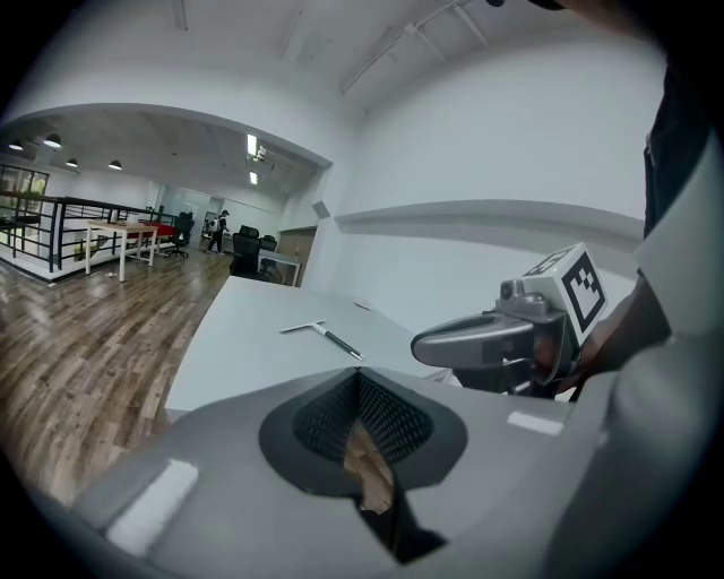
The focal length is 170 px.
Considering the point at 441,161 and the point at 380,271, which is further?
the point at 380,271

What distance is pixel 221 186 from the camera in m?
4.079

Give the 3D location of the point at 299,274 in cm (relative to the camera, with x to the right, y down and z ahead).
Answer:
(-119.8, -26.7, 323.3)

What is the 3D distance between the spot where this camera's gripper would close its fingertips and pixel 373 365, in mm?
461

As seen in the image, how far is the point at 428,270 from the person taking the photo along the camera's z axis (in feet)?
3.243

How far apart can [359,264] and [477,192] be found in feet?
3.674

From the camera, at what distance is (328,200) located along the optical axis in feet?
5.964

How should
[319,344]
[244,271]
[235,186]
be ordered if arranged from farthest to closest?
[235,186]
[244,271]
[319,344]

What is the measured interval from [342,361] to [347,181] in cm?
195.3

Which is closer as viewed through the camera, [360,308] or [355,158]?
[360,308]

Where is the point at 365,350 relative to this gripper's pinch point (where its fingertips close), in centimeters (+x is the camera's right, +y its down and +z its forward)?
(1.3, 18.1, 51.0)

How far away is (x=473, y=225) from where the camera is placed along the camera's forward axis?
790 millimetres

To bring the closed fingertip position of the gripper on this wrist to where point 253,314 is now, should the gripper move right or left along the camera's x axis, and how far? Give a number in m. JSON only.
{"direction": "left", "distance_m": 0.424}

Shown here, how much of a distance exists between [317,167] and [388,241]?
334.3 cm

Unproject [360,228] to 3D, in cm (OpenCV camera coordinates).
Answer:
(-0.1, -59.8, 167.7)

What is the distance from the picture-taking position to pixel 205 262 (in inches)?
140.27

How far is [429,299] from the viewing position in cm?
95.4

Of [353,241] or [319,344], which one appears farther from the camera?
[353,241]

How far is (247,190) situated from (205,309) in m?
4.764

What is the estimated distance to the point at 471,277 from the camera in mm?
773

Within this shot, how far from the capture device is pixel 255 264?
8.427ft

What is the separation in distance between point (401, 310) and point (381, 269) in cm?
38.0

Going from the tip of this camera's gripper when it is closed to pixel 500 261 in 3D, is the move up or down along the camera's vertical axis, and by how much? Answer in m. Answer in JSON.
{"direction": "up", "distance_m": 0.175}

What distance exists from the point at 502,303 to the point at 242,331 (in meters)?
0.627

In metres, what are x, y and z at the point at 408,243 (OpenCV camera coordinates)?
(0.337, -0.308, 1.143)

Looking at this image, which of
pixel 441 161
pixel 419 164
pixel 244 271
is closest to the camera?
pixel 441 161

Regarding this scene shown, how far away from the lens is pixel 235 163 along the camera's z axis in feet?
13.423
